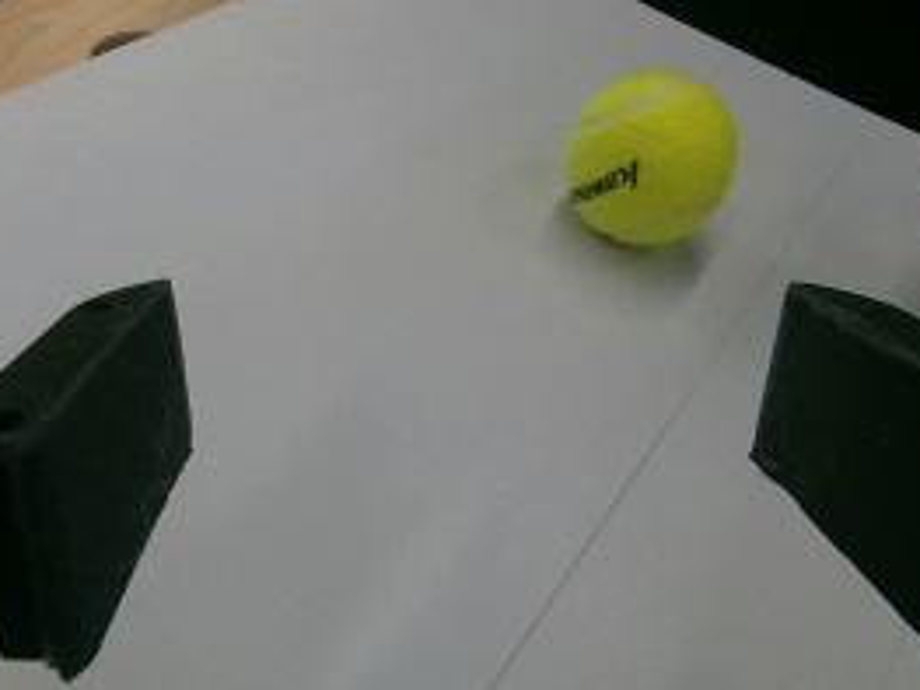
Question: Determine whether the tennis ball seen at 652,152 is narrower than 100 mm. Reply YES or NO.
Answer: YES

